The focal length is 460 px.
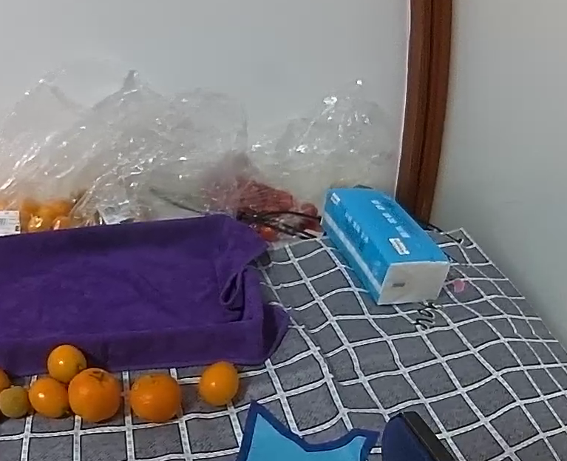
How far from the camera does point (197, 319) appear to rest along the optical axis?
0.43 meters

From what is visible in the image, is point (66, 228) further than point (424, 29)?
No

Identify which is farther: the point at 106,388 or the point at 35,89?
the point at 35,89

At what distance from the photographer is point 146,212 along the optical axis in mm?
560

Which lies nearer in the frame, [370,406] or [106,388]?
[106,388]

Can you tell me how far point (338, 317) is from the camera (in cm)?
44.1

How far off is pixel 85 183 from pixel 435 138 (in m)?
0.56

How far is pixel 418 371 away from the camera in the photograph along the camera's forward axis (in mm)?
389

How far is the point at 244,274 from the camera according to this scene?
17.85 inches

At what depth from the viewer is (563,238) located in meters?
0.49

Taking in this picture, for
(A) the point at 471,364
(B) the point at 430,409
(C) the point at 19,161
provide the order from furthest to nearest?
(C) the point at 19,161
(A) the point at 471,364
(B) the point at 430,409

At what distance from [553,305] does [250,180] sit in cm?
45.0

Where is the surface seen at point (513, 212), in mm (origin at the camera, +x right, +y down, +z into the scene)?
(325, -33, 583)

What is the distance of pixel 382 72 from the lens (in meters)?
0.72

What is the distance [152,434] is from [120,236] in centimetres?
28.0

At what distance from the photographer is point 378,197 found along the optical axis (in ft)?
1.81

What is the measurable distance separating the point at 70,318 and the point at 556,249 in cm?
57.6

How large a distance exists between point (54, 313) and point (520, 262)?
59.0 cm

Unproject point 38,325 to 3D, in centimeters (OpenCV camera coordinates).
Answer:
(-24.3, 9.3, 40.2)

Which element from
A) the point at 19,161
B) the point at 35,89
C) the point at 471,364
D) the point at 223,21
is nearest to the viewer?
the point at 471,364

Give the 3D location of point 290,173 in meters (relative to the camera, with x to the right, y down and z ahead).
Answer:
(0.011, -0.082, 0.657)

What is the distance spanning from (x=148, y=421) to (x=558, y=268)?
50.3 cm

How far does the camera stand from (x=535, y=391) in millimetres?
370
